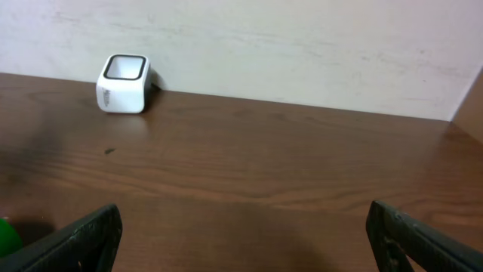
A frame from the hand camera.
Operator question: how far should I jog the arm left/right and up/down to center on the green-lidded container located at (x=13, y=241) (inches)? left by 7.8 / down by 4.0
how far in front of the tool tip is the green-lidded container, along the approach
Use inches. 3.2
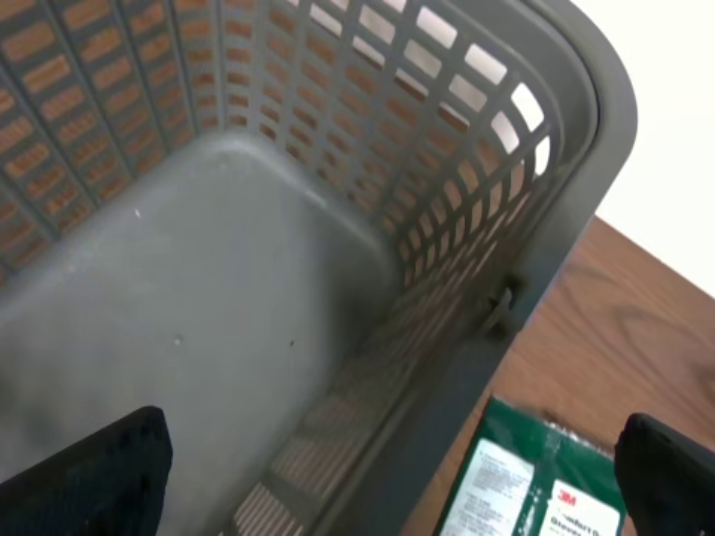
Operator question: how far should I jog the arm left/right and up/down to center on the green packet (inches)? right by 4.6 / down by 10.6
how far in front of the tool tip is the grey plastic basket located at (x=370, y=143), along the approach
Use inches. 12.2
